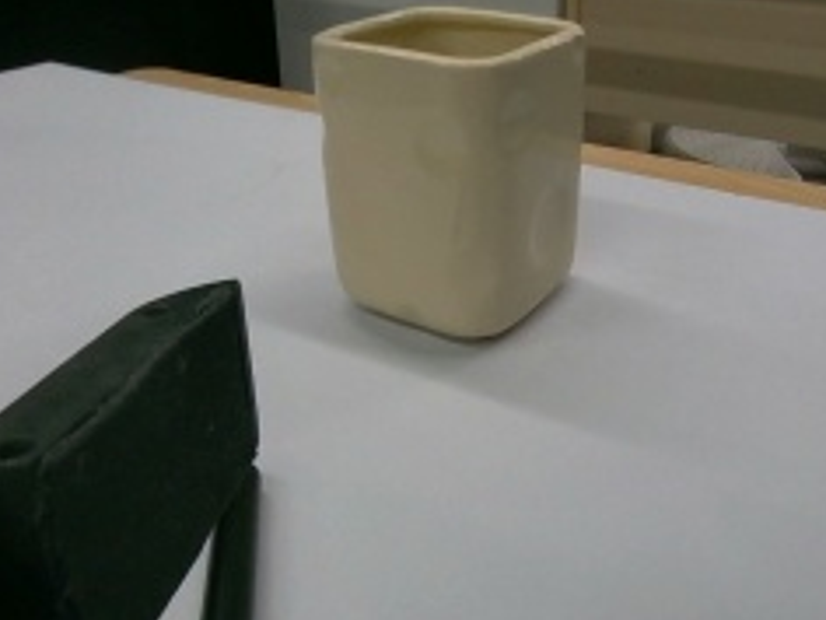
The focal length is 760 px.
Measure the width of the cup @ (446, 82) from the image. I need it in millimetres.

94 millimetres

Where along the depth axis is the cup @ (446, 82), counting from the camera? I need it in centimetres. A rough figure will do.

23 centimetres

